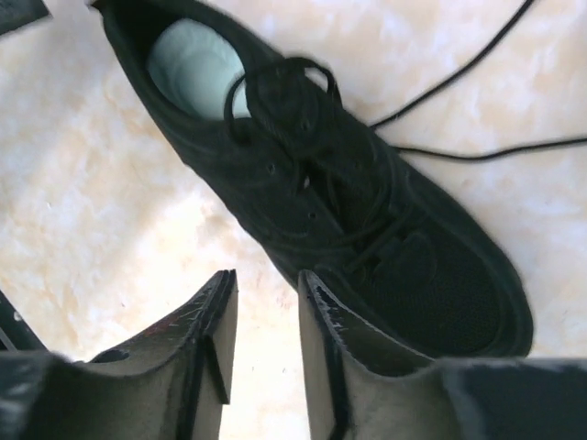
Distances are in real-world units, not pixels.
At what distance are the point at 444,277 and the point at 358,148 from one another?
0.234 ft

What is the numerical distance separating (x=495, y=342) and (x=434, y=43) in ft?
0.611

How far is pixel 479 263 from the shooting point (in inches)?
7.22

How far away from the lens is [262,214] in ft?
0.640

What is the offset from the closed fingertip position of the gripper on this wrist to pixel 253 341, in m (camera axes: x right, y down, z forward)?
(-0.017, 0.063, 0.125)

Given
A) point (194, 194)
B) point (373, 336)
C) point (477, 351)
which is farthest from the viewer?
point (194, 194)

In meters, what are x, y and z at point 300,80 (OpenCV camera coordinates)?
(0.003, -0.063, 0.179)

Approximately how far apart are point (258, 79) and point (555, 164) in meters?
0.182

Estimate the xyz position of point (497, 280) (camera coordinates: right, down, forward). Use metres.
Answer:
(0.092, 0.027, 0.182)

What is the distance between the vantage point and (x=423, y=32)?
26.1 centimetres

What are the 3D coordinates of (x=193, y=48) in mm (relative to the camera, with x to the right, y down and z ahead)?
(-53, -92, 209)

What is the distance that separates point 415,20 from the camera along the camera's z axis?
26.3 cm

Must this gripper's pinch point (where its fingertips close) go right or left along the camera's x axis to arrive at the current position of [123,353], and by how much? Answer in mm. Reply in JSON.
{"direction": "left", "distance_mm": 20}

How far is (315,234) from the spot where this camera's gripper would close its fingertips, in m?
0.047

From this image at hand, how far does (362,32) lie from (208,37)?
117 millimetres

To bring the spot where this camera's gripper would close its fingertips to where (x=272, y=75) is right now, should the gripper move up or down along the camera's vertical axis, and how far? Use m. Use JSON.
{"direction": "up", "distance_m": 0.086}

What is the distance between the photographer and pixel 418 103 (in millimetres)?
259

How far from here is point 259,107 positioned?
0.173m

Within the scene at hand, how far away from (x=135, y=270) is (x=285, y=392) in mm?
145

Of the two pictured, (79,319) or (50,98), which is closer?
(79,319)

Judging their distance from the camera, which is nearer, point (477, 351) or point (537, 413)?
point (537, 413)

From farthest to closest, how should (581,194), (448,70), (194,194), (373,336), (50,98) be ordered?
(50,98), (194,194), (448,70), (581,194), (373,336)

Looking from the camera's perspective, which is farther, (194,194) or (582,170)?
(194,194)

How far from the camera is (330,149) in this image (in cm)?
17.9

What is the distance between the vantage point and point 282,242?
0.196 metres

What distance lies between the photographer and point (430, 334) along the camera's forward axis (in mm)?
185

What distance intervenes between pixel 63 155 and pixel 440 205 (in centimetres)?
30.2
